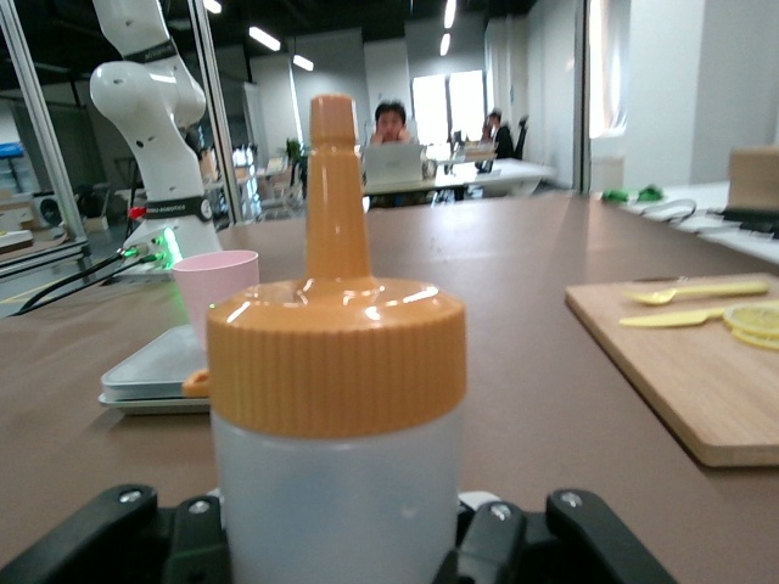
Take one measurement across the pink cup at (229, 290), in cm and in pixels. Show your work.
Actual span ≈ 6.7 cm
Endpoints: (185, 307), (258, 280)
Span in pixels = √((258 − 185)² + (307 − 280)²) = 78 px
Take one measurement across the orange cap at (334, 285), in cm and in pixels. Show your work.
Actual span ≈ 6.6 cm
Endpoints: (331, 95), (338, 437)
Span in pixels = √((338 − 331)² + (437 − 95)²) = 342 px
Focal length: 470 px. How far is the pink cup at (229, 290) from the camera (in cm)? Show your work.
Depth = focal length × actual span / span in pixels = 470 × 6.7 / 78 = 40.4 cm
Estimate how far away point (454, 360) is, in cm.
9.2
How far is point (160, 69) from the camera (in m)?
0.89
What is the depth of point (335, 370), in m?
0.08
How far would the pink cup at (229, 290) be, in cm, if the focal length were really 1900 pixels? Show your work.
Depth = focal length × actual span / span in pixels = 1900 × 6.7 / 78 = 163.2 cm
